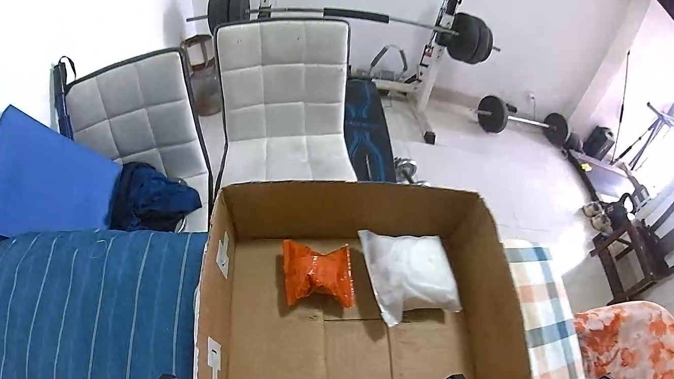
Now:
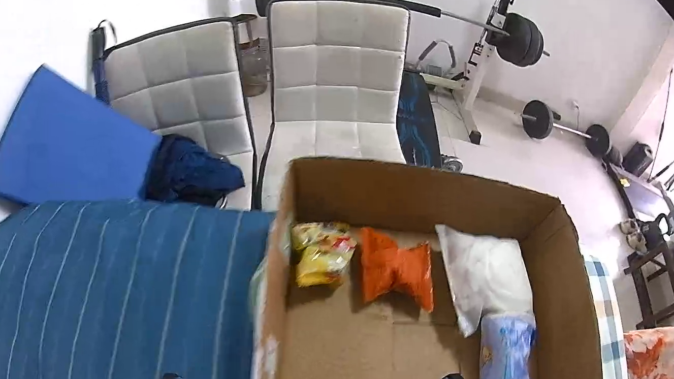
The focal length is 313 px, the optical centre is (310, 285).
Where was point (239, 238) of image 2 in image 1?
[188, 257]
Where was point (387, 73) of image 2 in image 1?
[331, 87]
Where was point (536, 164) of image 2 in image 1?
[493, 159]
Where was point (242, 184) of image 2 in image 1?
[199, 205]
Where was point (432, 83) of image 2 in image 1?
[386, 88]
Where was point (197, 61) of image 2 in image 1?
[151, 91]
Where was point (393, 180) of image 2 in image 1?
[315, 195]
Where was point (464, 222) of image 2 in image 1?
[387, 225]
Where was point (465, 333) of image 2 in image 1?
[389, 324]
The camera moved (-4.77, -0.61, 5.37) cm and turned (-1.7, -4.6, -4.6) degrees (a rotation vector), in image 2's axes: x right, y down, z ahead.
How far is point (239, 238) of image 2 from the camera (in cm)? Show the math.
Same point in image 1: (188, 257)
Lens distortion: too large to triangulate
Depth ~ 38.5 cm
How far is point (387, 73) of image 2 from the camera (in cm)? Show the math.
Same point in image 1: (331, 87)
Lens distortion: too large to triangulate
Depth ~ 75.7 cm
